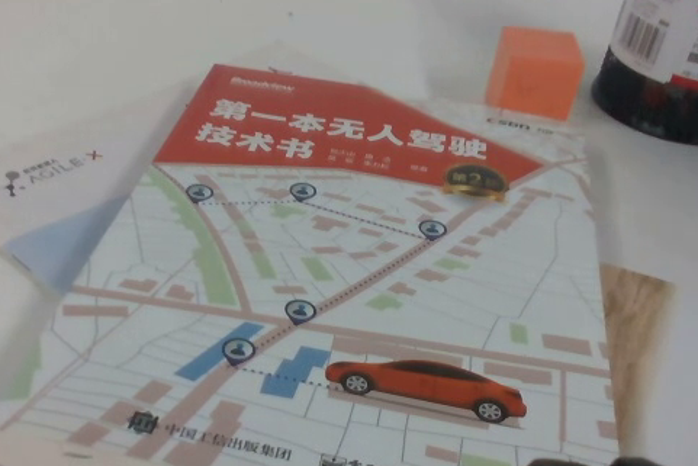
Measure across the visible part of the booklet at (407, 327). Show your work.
True size ≈ 18.7 cm
Opposite edges: (95, 252), (609, 377)
Size in the image = √((609 − 95)² + (377 − 252)²) = 529 px
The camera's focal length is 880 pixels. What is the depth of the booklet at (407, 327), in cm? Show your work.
Distance from the camera = focal length × true size / size in the image = 880 × 18.7 / 529 = 31.1 cm
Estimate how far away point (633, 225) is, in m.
0.38
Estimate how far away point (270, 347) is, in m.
0.30
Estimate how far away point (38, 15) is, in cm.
52.7
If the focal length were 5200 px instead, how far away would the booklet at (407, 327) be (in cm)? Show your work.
Distance from the camera = focal length × true size / size in the image = 5200 × 18.7 / 529 = 183.8 cm
